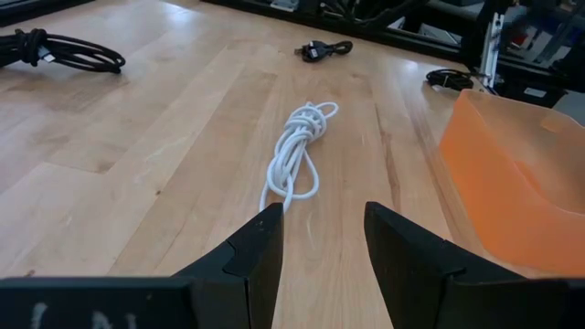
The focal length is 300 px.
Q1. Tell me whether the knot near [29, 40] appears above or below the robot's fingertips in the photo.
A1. Above.

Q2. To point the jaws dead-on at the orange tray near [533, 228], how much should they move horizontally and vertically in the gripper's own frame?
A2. Right 159mm, down 56mm.

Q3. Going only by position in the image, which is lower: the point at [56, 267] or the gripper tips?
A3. The point at [56, 267].

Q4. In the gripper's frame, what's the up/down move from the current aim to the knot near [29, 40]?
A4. Up 74mm.

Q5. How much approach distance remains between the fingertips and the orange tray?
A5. 84mm.

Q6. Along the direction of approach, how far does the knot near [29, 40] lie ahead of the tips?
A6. 214mm.

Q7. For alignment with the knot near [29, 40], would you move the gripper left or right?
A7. Left.

